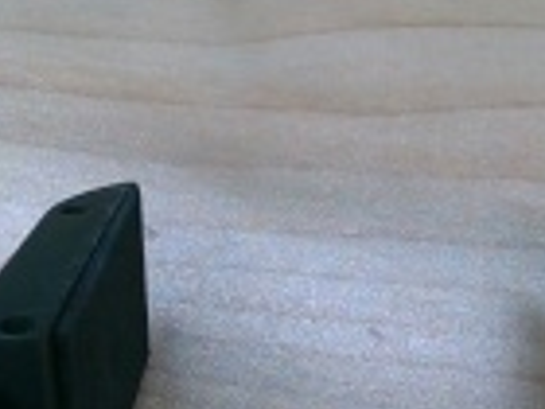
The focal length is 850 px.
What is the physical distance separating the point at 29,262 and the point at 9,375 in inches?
0.55

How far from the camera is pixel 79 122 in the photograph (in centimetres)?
12.5

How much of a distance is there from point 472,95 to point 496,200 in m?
0.02

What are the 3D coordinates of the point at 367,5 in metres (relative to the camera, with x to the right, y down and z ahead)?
(0.015, -0.032, 0.135)

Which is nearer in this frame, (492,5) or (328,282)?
(328,282)

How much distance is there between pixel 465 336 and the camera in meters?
0.11

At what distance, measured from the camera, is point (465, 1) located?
13.6 cm

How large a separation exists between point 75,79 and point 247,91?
0.03 meters

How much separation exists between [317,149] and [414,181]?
1.5cm

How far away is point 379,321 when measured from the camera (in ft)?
0.36

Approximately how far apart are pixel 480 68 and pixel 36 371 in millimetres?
87

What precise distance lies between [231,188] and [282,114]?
14 mm

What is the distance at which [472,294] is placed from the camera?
4.33 inches

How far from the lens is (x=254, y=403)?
0.10m

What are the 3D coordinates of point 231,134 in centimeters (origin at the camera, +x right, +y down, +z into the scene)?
(-0.6, -1.0, 12.3)

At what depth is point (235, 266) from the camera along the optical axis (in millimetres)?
113

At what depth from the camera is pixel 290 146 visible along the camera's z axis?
0.401 feet

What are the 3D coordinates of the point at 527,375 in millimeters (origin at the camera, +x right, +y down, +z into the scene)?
(32, 21, 104)

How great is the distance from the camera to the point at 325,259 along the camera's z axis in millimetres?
113
